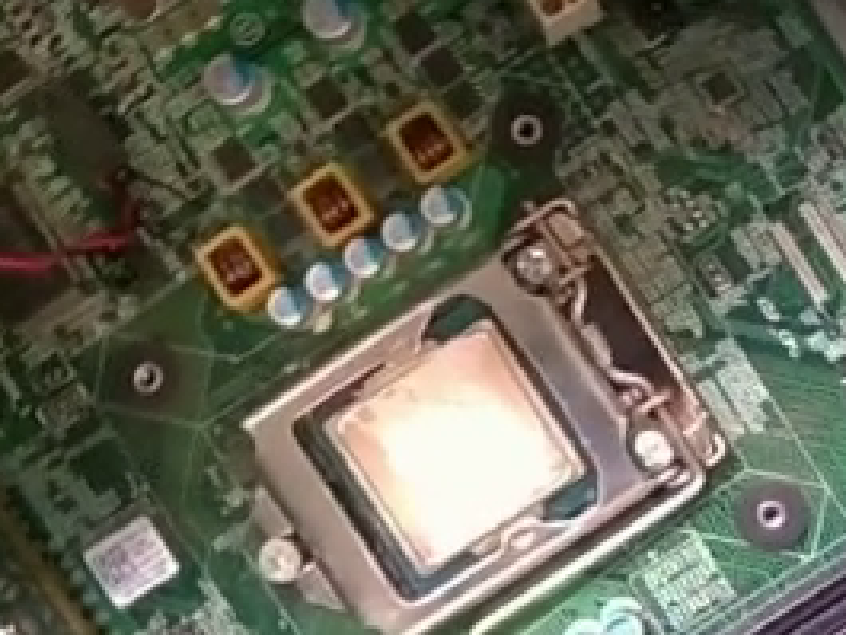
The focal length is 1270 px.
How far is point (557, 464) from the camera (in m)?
0.205
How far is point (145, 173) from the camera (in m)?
0.207
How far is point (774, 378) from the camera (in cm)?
20.9
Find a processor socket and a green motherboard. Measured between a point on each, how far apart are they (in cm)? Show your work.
Processor socket: pixel (512, 429), depth ≈ 20.5 cm
Green motherboard: pixel (454, 113), depth ≈ 20.7 cm
Gap in the image plane ≈ 5.3 cm
Depth gap = 20.7 - 20.5 = 0.2 cm
Distance = √(gap in the image plane² + depth gap²) = √(5.3² + 0.2²) = 5.3 cm
